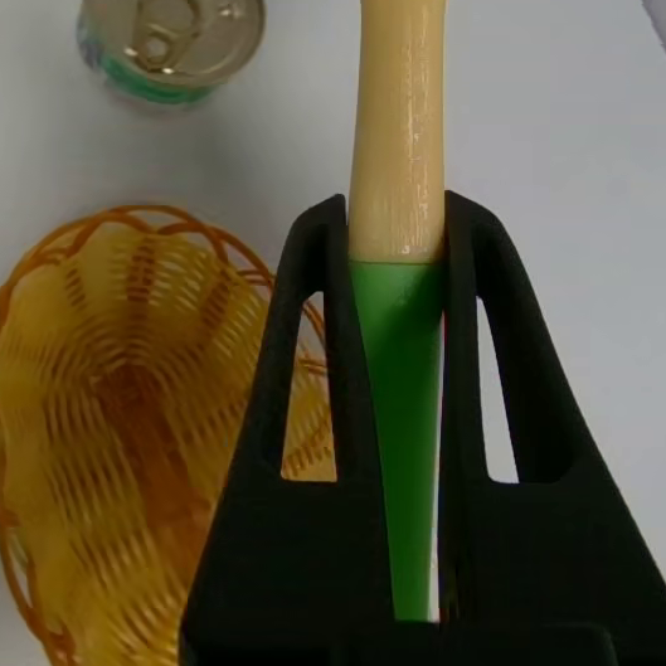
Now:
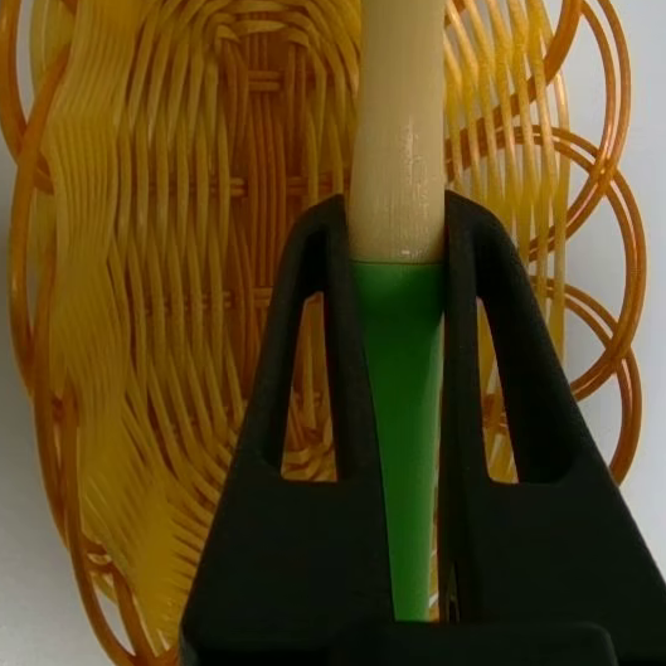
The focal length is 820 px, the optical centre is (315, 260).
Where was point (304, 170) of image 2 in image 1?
[171, 435]
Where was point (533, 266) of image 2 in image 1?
[327, 440]
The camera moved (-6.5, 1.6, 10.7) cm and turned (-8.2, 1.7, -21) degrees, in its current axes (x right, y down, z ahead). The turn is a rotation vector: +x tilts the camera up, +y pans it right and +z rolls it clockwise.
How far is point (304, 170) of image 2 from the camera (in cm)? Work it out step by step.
In image 1: (171, 435)
Lens distortion: small
Corrected for the turn = (171, 435) rotated by (8.2, -1.7, 21) degrees = (117, 252)
Disparity in x = 117 - 304 = -187 px
Pixels from centre = 117 - 315 = -198 px
Depth = (focal length * move right - pixels from centre * move ahead) / disparity = (820 * (-6.5) - (-198) * 10.7) / (-187) = (-5330 - (-2118.6)) / (-187) = -3211.4 / (-187) = 17.2 cm
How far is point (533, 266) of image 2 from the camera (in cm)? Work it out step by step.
In image 1: (327, 440)
Lens distortion: small
Corrected for the turn = (327, 440) rotated by (8.2, -1.7, 21) degrees = (260, 311)
Disparity in x = 260 - 533 = -273 px
Pixels from centre = 260 - 315 = -55 px
Depth = (focal length * move right - pixels from centre * move ahead) / disparity = (820 * (-6.5) - (-55) * 10.7) / (-273) = (-5330 - (-588.5)) / (-273) = -4741.5 / (-273) = 17.4 cm
